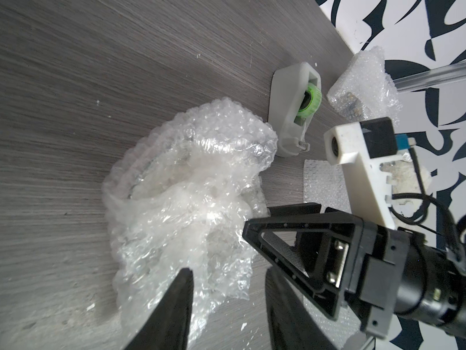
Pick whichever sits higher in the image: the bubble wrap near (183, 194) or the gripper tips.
the bubble wrap near (183, 194)
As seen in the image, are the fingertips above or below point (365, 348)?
above
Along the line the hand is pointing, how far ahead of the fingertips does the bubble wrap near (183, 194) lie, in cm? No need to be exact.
6 centimeters
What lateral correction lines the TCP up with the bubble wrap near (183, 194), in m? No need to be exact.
left 0.03 meters
